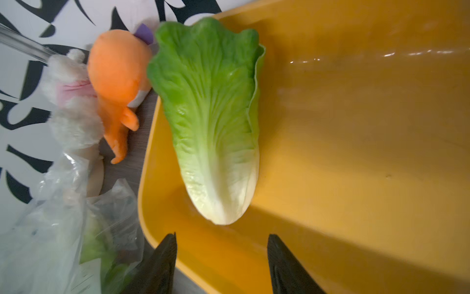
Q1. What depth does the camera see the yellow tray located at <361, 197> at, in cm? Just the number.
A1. 14.7

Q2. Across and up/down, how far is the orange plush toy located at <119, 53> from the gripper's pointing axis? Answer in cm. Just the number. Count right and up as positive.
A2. [-16.4, +9.7]

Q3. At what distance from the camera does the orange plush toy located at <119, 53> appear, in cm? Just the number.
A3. 25.0

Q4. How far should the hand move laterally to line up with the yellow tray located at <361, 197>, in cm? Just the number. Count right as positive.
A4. +12.0

